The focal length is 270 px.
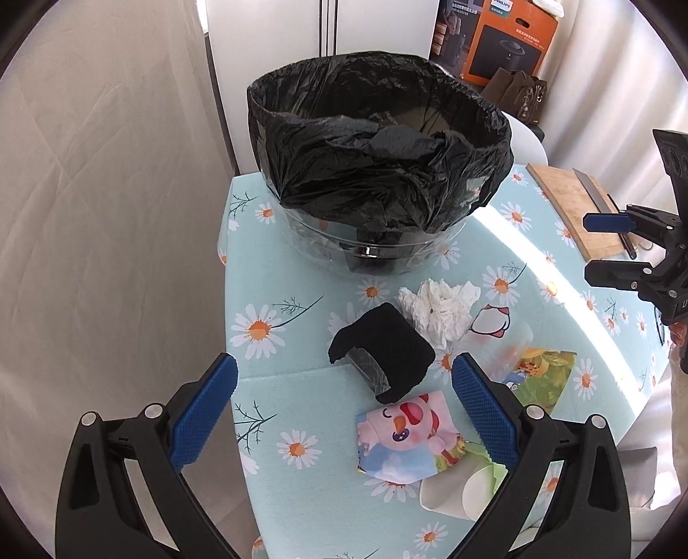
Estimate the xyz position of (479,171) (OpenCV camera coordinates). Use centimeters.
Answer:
(9.2, -7.3, 15.4)

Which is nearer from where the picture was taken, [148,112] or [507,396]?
[507,396]

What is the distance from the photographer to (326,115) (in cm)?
30.4

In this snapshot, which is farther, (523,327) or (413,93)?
(413,93)

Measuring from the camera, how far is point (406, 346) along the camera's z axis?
0.222 metres

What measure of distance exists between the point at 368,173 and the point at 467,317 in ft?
0.621

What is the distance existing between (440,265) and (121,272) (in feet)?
1.583

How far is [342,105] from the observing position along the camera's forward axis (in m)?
0.300

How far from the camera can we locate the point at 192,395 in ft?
0.242

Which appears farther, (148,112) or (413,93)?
(148,112)

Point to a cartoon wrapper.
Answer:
(405,437)

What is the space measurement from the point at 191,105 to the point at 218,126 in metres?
0.377

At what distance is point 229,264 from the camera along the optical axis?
30.6 cm

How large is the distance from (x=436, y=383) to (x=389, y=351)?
83 mm

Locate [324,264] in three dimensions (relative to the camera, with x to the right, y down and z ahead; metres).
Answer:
(-0.022, -0.017, 0.298)

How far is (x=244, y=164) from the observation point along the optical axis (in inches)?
51.68

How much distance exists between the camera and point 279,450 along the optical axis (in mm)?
213

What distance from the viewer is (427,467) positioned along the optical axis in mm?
176
